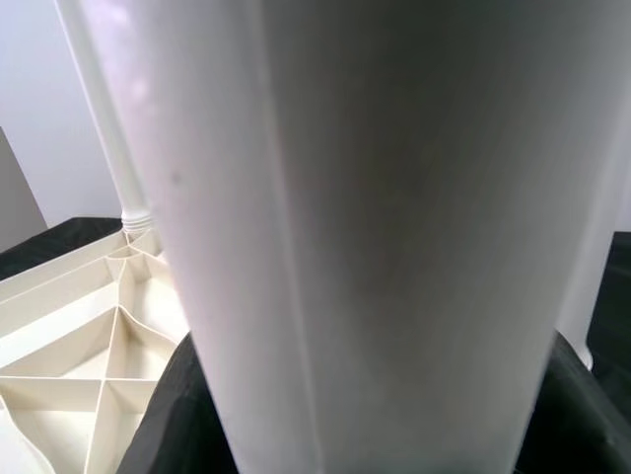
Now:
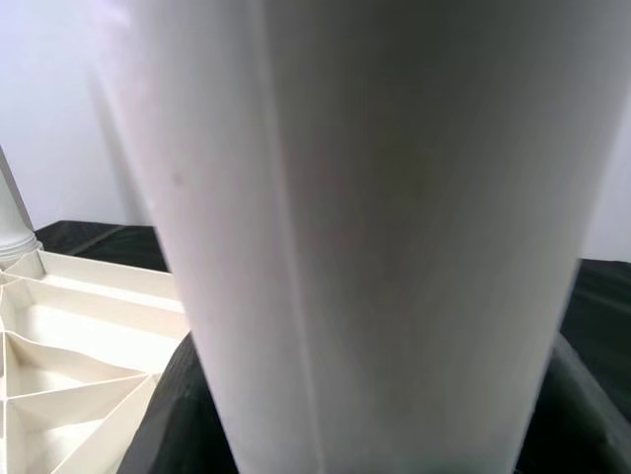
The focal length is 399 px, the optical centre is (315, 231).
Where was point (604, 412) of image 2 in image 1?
on the gripper
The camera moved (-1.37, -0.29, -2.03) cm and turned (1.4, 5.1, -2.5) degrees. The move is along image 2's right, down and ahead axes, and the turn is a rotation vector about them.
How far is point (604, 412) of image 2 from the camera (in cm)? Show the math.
Same point in image 1: it moves with the camera, so can't triangulate
Depth by eye ≈ 6.0 cm
